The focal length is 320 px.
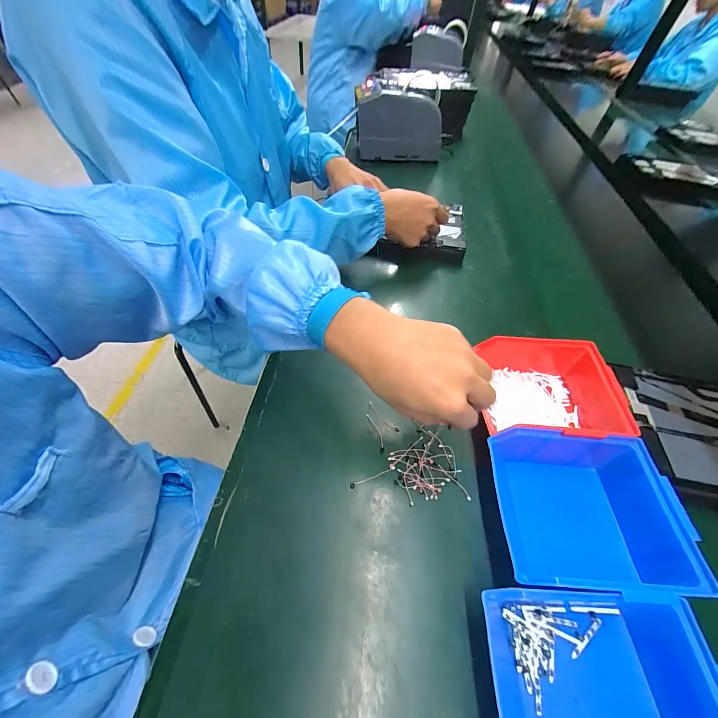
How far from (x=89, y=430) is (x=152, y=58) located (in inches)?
14.61

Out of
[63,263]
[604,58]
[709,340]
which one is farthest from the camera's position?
[604,58]

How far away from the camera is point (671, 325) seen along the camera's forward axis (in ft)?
4.705

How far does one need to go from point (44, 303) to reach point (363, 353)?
0.213 m

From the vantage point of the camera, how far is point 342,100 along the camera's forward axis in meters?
1.445

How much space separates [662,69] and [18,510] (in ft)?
7.485

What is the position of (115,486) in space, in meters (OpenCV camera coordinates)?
(-0.227, 0.118, 0.294)

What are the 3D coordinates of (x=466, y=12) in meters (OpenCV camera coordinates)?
(0.365, -1.178, 1.078)

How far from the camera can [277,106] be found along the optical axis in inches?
23.77

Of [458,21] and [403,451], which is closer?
[403,451]

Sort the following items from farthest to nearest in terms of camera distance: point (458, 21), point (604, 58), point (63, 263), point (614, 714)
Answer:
point (604, 58)
point (458, 21)
point (614, 714)
point (63, 263)

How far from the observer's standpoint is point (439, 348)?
0.245 meters

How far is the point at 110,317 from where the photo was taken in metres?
0.247

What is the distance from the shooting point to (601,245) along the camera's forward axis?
4.988ft

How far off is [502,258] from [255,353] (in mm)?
502

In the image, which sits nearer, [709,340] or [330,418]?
[330,418]

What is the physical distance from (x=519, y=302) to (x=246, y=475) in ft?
1.515

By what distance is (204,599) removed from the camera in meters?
0.255

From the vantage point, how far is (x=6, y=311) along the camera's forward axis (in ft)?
0.626

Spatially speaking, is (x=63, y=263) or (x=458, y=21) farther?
(x=458, y=21)

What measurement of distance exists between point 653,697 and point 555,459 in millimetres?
172

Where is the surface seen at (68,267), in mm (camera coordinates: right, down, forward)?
(-193, -61, 211)

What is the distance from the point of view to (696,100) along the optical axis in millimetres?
1374
